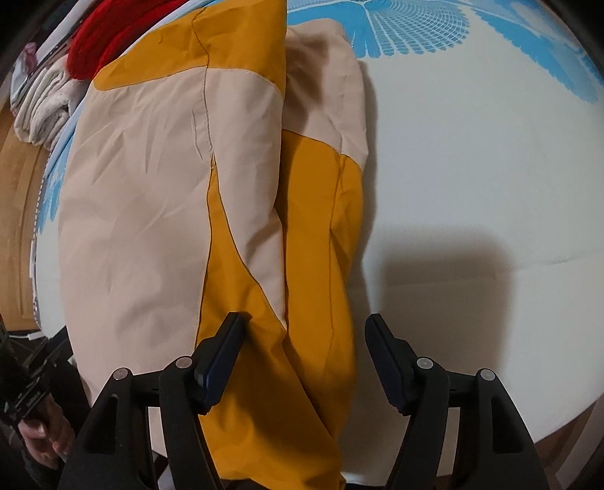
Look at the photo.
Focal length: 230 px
distance from camera to point (354, 86): 111 millimetres
point (264, 94) range from camera: 101 millimetres
distance from point (268, 232) to point (301, 290): 31 millimetres
depth at point (311, 297): 104 millimetres
